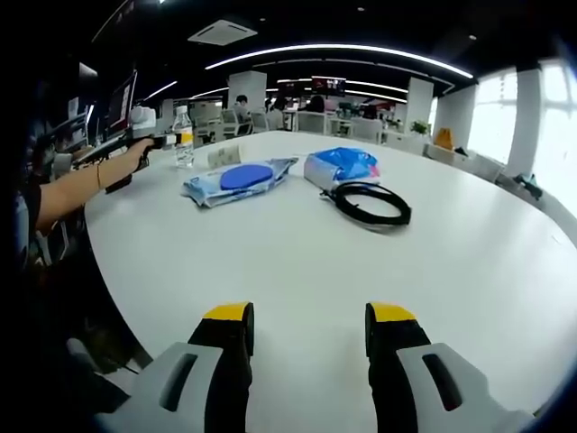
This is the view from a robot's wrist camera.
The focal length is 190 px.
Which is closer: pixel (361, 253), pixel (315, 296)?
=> pixel (315, 296)
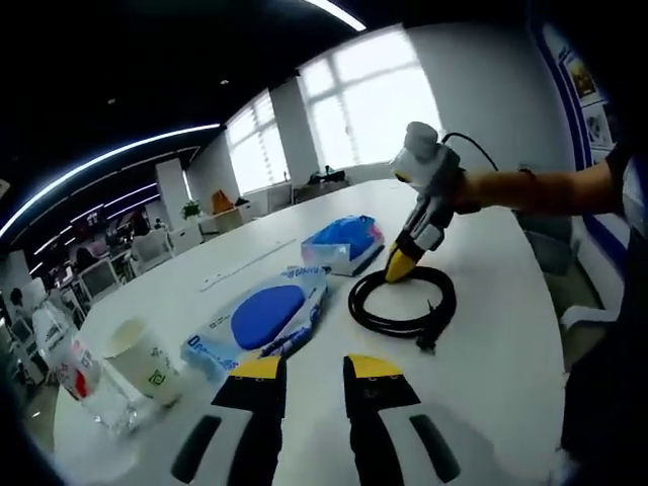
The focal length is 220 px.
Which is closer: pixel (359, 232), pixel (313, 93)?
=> pixel (359, 232)
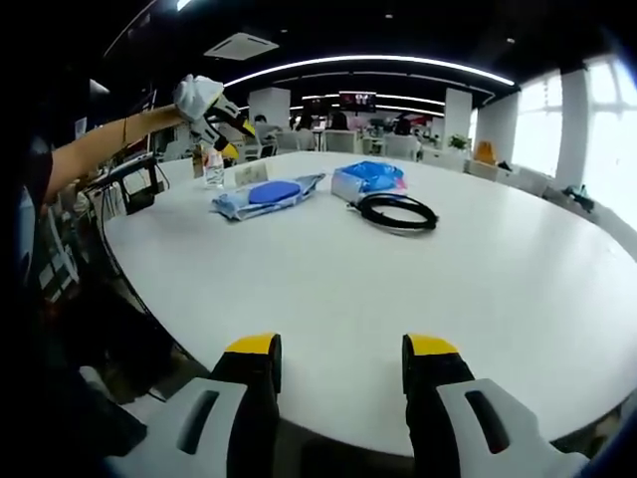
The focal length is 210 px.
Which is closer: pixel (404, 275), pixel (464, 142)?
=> pixel (404, 275)
